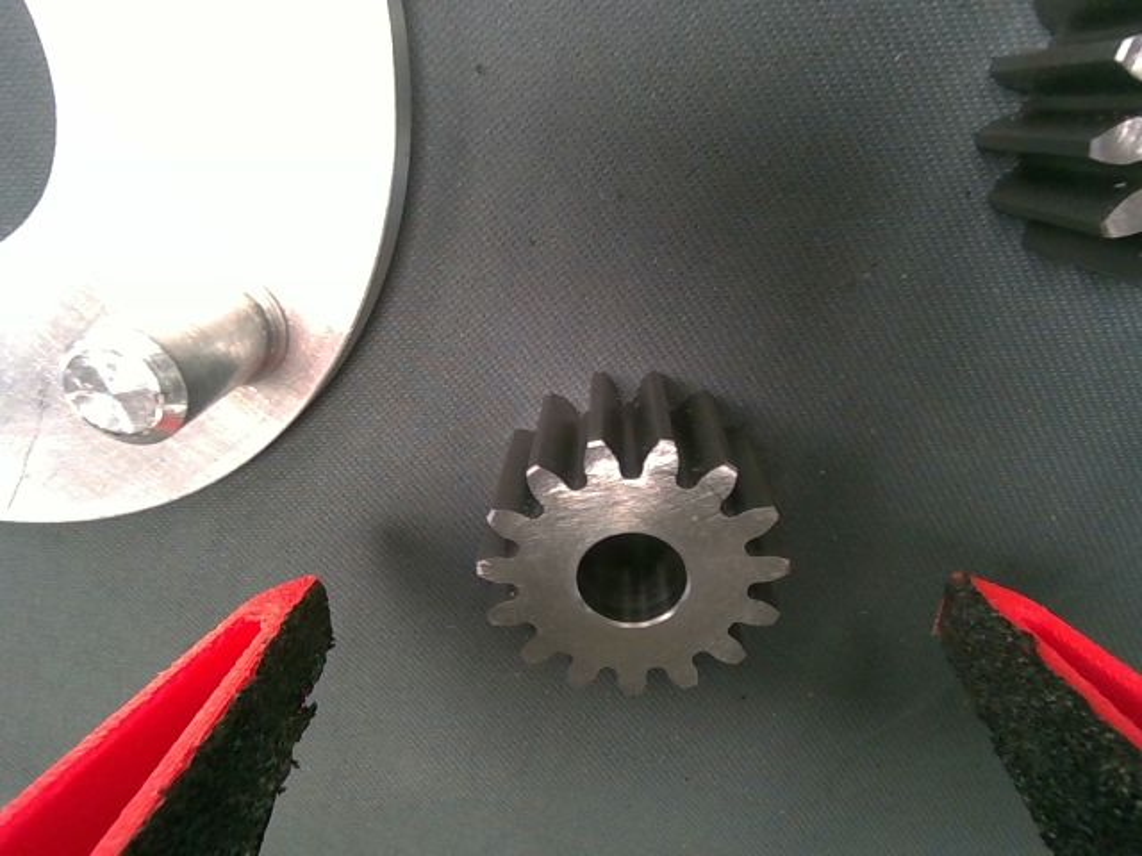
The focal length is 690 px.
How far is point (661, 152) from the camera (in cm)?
8.8
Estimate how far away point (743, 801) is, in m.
0.141
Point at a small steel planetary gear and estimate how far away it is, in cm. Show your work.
Pixel: (632, 512)
Opposite edges: (495, 506), (788, 564)
Size in pixels = √((788 − 495)² + (564 − 506)²) = 299 px
True size ≈ 3.9 cm
Distance from the camera = focal length × true size / size in pixels = 690 × 3.9 / 299 = 9.0 cm
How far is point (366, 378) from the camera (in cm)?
10.4
